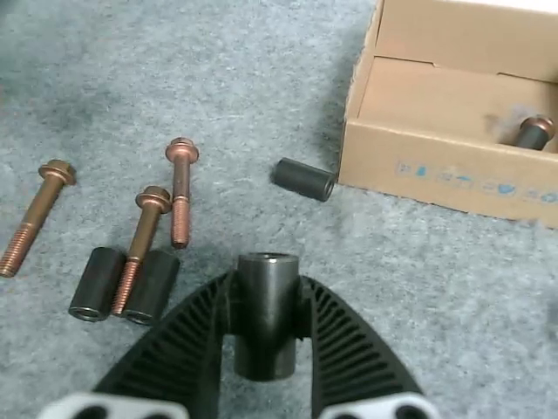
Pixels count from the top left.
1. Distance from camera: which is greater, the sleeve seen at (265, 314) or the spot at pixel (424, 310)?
the spot at pixel (424, 310)
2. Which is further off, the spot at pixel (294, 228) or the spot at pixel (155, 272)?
the spot at pixel (294, 228)
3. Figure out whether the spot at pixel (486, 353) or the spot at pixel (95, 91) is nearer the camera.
the spot at pixel (486, 353)
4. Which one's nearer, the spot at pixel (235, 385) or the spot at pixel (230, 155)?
the spot at pixel (235, 385)
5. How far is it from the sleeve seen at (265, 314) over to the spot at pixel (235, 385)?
8.6 centimetres
